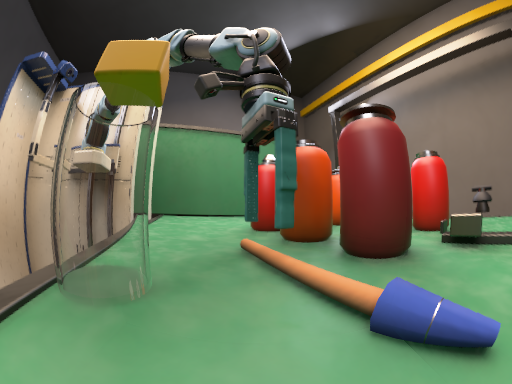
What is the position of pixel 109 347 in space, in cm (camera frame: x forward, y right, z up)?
(4.2, -5.8, -6.2)

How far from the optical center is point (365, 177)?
18.7 cm

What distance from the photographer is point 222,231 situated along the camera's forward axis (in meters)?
0.46

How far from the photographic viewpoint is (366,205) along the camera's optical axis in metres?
0.18

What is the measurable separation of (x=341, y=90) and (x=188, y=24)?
73.13 inches

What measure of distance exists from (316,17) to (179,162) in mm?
1851

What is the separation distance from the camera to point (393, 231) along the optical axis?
0.17 m

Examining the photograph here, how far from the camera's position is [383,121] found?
0.597 feet

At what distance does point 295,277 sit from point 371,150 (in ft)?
0.51

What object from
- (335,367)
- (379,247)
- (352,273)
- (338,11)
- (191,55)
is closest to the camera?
(335,367)

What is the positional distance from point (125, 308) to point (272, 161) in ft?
1.53

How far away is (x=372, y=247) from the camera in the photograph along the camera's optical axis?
175 mm

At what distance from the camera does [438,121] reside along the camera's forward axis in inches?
38.27

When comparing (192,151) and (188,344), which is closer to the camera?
(188,344)

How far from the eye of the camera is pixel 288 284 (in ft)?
0.44

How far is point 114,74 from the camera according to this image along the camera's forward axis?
7.4 cm

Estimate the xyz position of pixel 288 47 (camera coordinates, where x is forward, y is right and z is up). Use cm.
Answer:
(171.7, 36.5, 162.1)

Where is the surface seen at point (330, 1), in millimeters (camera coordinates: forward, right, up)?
(1005, 656, 1678)

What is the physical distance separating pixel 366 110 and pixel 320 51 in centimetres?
223.2

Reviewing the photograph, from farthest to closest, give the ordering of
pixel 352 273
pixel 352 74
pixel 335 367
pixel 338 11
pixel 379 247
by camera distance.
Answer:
pixel 352 74, pixel 338 11, pixel 379 247, pixel 352 273, pixel 335 367

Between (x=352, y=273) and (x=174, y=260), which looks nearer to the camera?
(x=352, y=273)

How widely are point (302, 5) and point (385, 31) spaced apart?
0.92 m

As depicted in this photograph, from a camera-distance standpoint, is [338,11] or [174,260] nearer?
[174,260]
